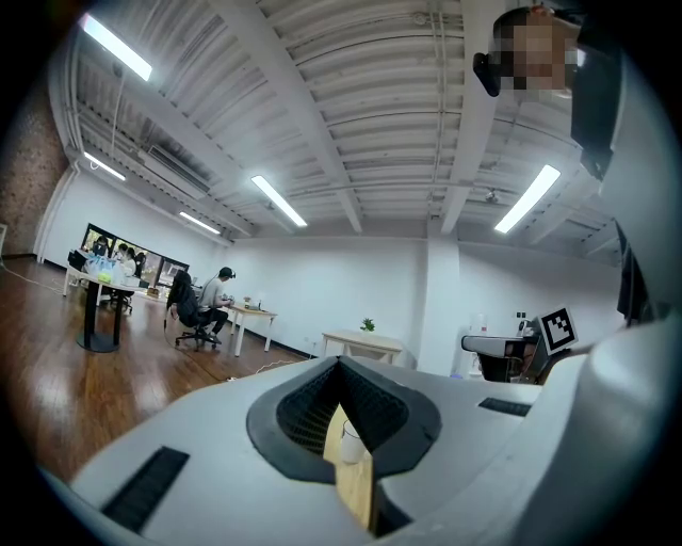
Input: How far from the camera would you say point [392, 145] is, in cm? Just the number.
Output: 147.5
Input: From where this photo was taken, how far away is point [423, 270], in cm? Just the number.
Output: 246.5
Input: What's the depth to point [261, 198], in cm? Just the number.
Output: 250.6
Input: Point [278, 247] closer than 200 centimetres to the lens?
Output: No.
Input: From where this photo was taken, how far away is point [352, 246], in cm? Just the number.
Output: 300.4
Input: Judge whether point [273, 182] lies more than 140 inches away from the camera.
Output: No.
